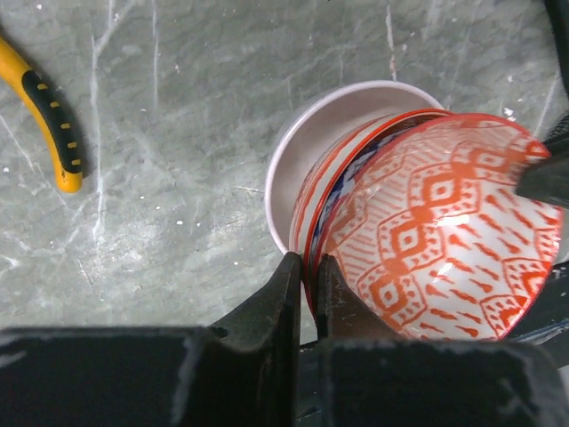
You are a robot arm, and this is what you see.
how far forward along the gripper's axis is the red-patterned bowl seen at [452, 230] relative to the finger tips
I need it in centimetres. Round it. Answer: That'd be 3 centimetres.
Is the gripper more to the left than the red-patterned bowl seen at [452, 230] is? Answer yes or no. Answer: yes
